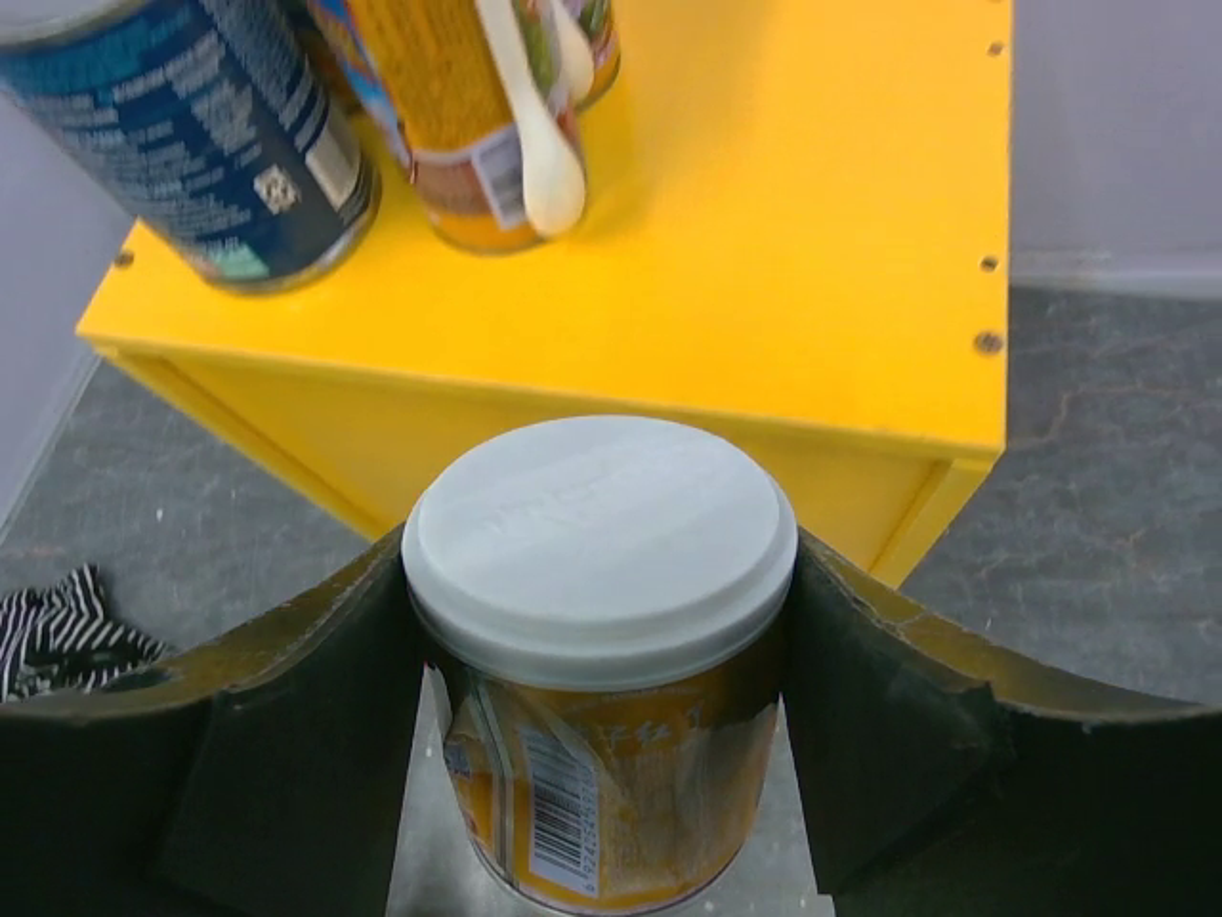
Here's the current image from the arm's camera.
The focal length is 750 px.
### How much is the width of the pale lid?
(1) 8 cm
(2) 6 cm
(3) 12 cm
2

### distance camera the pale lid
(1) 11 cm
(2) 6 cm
1

